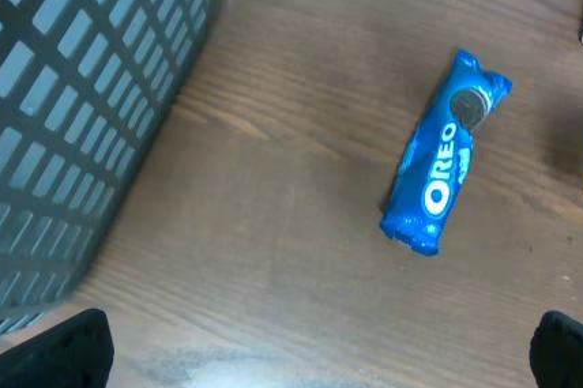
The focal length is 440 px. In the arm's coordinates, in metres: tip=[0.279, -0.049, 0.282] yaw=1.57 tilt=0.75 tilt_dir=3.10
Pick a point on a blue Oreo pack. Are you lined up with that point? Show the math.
Blue Oreo pack: at (432, 170)
Going straight down, the gripper lands at: (305, 317)
Offset right in the picture ~ 0.108 m
Offset up in the picture ~ 0.122 m
Picture right, in the arm's axes = (cos(yaw), sin(yaw)) = (cos(1.57), sin(1.57)) = (0.001, 1.000)
Picture up, in the arm's axes = (-sin(yaw), cos(yaw)) = (-1.000, 0.001)
Move = offset right * picture right + offset up * picture up = 0.108 * (0.001, 1.000) + 0.122 * (-1.000, 0.001) = (-0.122, 0.108) m
New position = tip + move = (0.279, -0.049) + (-0.122, 0.108) = (0.157, 0.059) m
Distance to move = sqrt((-0.122)**2 + 0.108**2) = 0.163 m
Lined up (within 0.02 m)? 0.163 >= 0.02, so no
